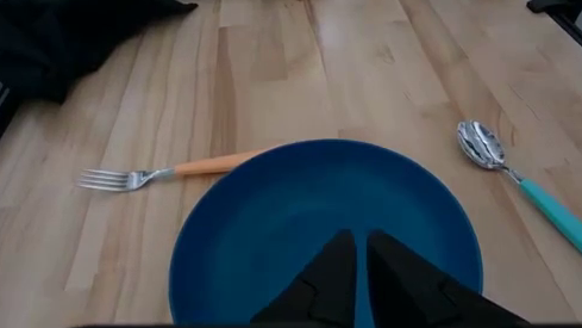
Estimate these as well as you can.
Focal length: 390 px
I wonder if pixel [196, 278] is further away from the camera than pixel [114, 72]. Write 1 for yes and 0 for no.
Answer:
0
Measure pixel [196, 278] to pixel [392, 103], straight line. Measure in cm. Round it.
Answer:
27 cm
Out of pixel [14, 8] and pixel [392, 103], which is closer in?
Answer:
Pixel [392, 103]
Checking: how far is pixel [319, 115] from my camera right now, in cm? Round it.
Answer:
43 cm
Distance from camera: which is greater, pixel [519, 72] or pixel [249, 42]?
Answer:
Pixel [249, 42]
